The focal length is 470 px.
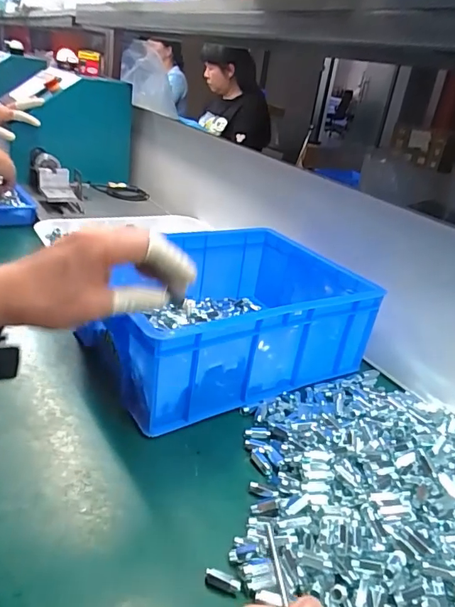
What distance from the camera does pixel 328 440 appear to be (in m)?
0.484

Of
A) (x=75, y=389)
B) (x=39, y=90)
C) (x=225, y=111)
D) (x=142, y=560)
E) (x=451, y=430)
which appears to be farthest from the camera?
(x=225, y=111)

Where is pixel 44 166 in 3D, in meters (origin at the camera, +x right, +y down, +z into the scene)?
(-0.407, -0.303, 1.049)

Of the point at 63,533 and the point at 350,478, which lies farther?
the point at 350,478

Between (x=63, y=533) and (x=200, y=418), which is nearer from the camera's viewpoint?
(x=63, y=533)

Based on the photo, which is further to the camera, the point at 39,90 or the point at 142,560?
the point at 39,90

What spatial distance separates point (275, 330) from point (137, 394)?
165 millimetres

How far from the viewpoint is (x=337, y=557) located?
374 mm

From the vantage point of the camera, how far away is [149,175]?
116.5cm

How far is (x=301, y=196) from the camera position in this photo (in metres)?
0.752

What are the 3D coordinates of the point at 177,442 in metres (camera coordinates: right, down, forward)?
(-0.053, 0.146, 0.497)

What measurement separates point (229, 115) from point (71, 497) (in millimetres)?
2304

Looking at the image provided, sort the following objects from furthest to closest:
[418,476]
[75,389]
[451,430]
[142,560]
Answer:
[75,389], [451,430], [418,476], [142,560]

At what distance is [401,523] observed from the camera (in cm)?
40.0

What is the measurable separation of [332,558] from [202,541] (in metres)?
0.106

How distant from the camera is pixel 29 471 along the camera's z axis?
1.439 ft

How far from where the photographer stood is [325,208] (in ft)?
2.356

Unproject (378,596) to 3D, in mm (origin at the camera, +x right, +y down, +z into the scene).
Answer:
(115, 222, 358)

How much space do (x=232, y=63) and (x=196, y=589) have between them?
83.81 inches

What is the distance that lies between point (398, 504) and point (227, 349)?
0.217 meters

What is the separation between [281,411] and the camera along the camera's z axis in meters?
0.544

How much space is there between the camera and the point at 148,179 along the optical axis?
3.826 ft

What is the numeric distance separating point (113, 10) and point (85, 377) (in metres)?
0.928
